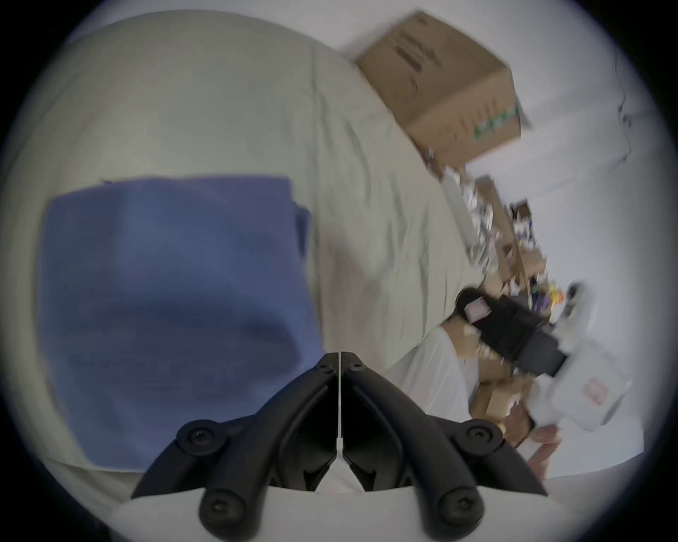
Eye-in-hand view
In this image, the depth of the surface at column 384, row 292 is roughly 10.2 in.
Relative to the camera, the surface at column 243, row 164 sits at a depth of 6.6 in.
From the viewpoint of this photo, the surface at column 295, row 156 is 8.5 in away.
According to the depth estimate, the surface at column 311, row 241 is 7.9 in from the camera.
